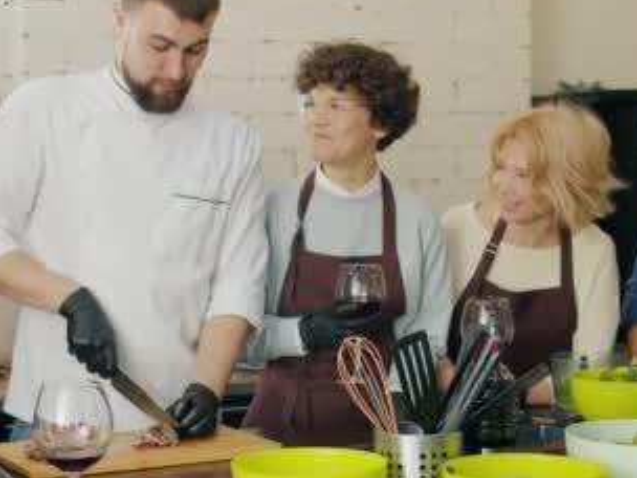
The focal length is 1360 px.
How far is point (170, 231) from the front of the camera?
286cm

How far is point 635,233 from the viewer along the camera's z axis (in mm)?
5187

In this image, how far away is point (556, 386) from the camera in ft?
8.62

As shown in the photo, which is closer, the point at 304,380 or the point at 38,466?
the point at 38,466

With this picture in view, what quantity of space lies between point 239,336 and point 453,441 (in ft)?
3.16

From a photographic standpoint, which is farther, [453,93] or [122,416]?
[453,93]

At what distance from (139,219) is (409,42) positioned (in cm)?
252

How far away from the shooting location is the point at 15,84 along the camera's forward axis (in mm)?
4553

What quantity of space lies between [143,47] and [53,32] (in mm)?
1900

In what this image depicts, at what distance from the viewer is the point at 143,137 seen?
2895 mm

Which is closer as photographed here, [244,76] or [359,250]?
[359,250]

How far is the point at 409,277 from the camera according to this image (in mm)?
3097

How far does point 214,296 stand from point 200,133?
0.37 metres

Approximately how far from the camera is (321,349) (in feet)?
9.57

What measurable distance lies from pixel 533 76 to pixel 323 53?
9.10ft

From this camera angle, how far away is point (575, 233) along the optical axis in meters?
3.30

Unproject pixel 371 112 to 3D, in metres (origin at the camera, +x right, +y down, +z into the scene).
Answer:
(0.12, -0.29, 3.14)

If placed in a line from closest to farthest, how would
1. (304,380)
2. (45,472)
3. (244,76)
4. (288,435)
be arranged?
1. (45,472)
2. (288,435)
3. (304,380)
4. (244,76)

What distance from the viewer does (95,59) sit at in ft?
15.1

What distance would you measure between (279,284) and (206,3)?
68 cm

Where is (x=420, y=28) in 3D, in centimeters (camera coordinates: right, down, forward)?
(38, -80, 519)

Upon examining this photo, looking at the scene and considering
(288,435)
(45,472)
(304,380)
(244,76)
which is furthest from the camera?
(244,76)

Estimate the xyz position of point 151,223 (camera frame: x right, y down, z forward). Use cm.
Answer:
(-35, -3, 287)
